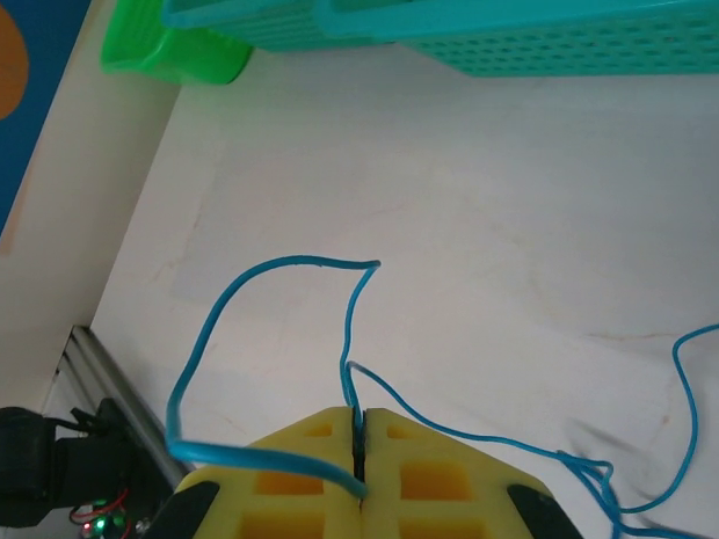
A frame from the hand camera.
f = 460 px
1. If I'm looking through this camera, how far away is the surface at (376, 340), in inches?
11.7 in
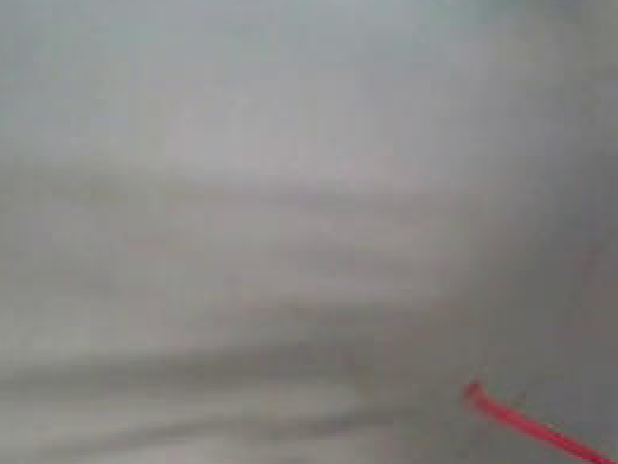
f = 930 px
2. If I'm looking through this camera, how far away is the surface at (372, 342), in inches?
8.0 in
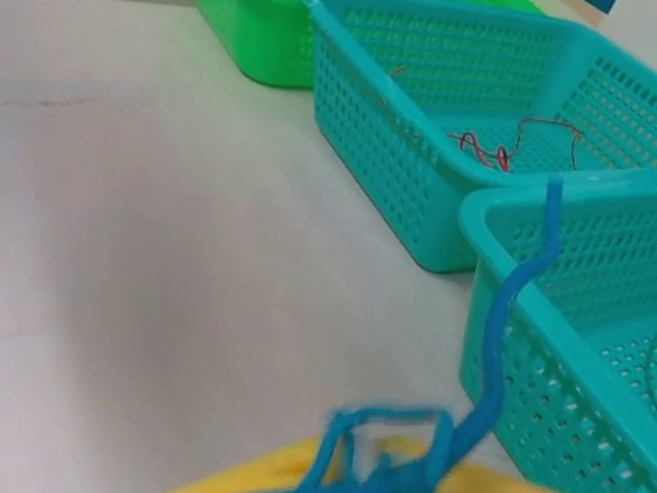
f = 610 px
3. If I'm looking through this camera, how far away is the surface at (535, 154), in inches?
23.2 in
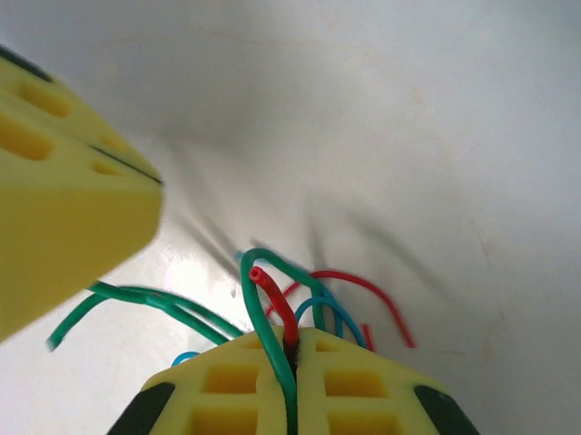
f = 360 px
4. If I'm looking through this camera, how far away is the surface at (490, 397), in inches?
3.6 in
